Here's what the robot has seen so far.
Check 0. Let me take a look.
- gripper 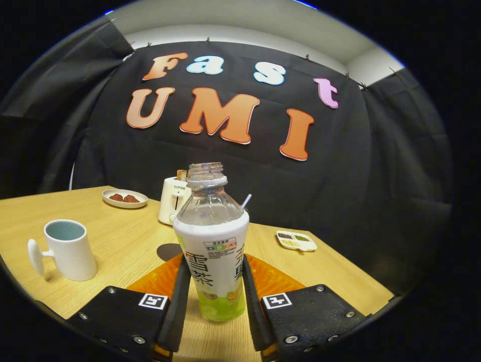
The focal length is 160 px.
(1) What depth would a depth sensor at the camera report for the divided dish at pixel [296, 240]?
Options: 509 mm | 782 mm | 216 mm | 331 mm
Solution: 509 mm
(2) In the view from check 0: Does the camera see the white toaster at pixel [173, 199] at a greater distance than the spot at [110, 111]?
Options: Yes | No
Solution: No
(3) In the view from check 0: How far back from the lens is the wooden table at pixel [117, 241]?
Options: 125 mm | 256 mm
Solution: 256 mm
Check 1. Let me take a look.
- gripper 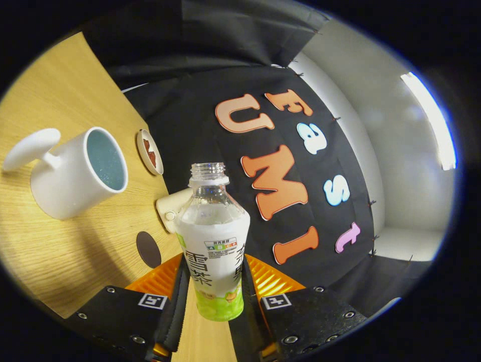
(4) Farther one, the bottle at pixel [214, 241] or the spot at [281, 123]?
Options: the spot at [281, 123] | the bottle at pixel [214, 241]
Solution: the spot at [281, 123]
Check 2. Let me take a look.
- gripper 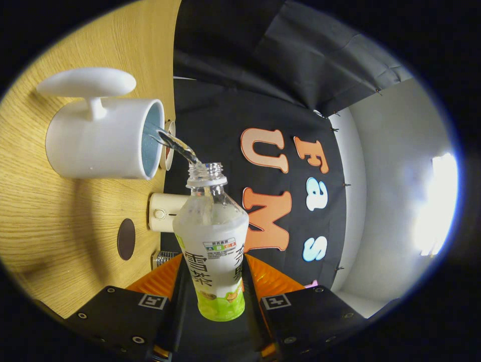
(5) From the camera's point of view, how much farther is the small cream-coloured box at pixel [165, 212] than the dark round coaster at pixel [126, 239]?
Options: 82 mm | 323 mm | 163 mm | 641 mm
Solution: 163 mm
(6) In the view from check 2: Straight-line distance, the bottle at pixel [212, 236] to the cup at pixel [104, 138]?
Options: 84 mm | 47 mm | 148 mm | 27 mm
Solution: 84 mm
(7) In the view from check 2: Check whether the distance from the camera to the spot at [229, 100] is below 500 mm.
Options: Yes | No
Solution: No
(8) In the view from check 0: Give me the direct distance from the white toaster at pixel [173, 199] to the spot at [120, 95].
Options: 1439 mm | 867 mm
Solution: 867 mm
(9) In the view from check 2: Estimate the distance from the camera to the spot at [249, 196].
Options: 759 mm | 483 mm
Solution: 759 mm
